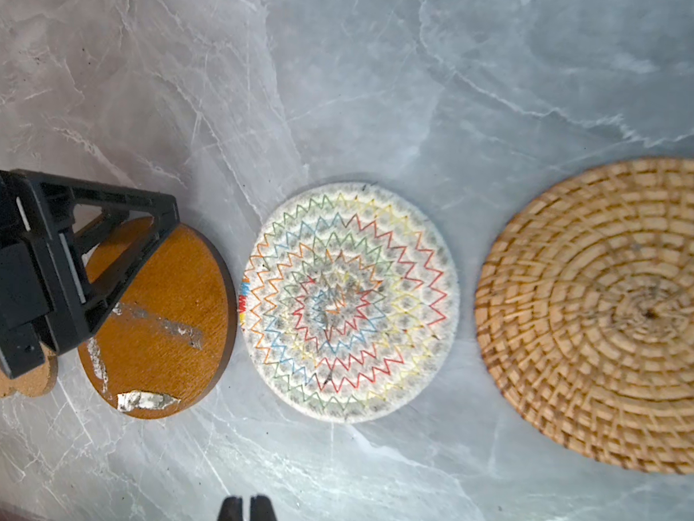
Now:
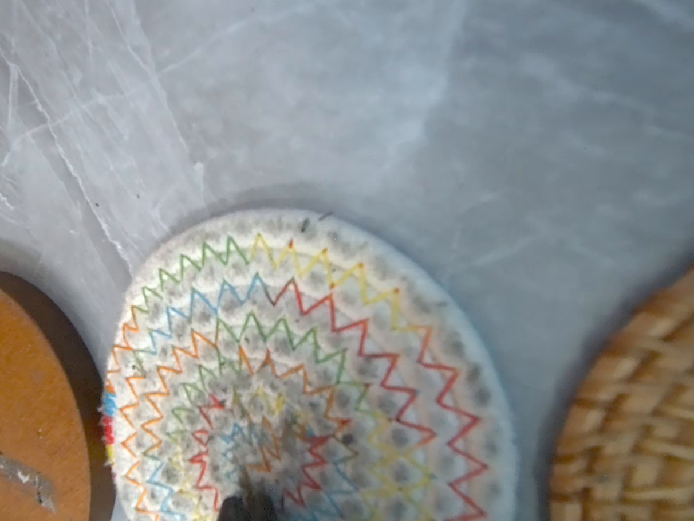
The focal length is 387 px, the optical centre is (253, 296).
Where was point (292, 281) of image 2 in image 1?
[356, 215]
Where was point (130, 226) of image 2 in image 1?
[263, 196]
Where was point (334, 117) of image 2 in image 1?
[377, 143]
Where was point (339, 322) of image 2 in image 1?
[378, 233]
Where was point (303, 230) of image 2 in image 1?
[363, 190]
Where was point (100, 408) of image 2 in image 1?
[238, 292]
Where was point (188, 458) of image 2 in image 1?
[291, 313]
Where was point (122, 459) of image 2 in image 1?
[249, 319]
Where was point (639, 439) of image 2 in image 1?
[508, 276]
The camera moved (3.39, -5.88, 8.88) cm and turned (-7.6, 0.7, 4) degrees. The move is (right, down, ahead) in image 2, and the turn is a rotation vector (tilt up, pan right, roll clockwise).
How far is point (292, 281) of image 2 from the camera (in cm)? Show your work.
In image 1: (356, 215)
Lens distortion: small
Without the rotation = (356, 215) rotated by (7.6, -0.7, -4) degrees = (347, 153)
Disparity in y = 153 − 281 = -128 px
Pixels from centre = 153 − 296 = -143 px
Depth = (focal length × move down − pixels from centre × move ahead) ÷ disparity = (387 × (-5.88) − (-143) × 8.88) ÷ (-128) = (-2275.56 − (-1269.84)) ÷ (-128) = -1005.72 ÷ (-128) = 7.9 cm
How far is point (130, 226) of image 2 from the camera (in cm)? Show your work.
In image 1: (263, 196)
Lens distortion: small
Without the rotation = (263, 196) rotated by (7.6, -0.7, -4) degrees = (249, 139)
Disparity in x = 249 − 130 = 119 px
Pixels from centre = 249 − 253 = -4 px
Depth = (focal length × move right − pixels from centre × move ahead) ÷ disparity = (387 × 3.39 − (-4) × 8.88) ÷ 119 = (1311.93 − (-35.52)) ÷ 119 = 1347.45 ÷ 119 = 11.3 cm
